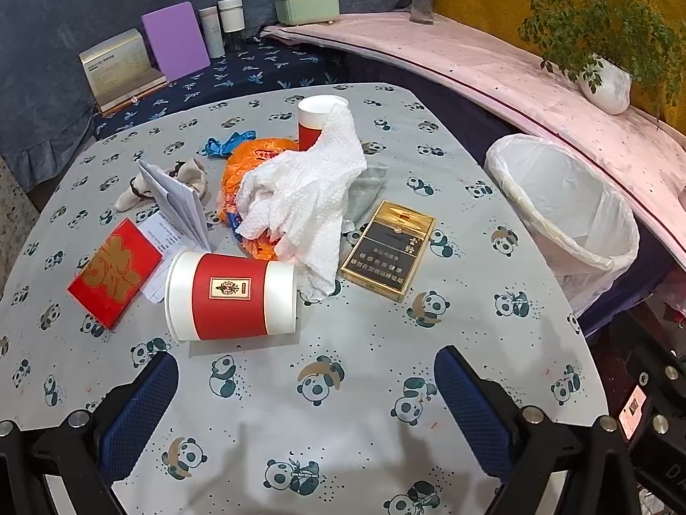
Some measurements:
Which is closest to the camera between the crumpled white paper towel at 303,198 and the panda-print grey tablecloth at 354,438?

the panda-print grey tablecloth

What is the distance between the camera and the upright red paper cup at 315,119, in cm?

about 27.7cm

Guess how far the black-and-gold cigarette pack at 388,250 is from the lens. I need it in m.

about 0.260m

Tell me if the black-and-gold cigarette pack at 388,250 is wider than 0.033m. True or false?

true

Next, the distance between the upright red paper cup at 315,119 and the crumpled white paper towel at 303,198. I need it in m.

about 0.092m

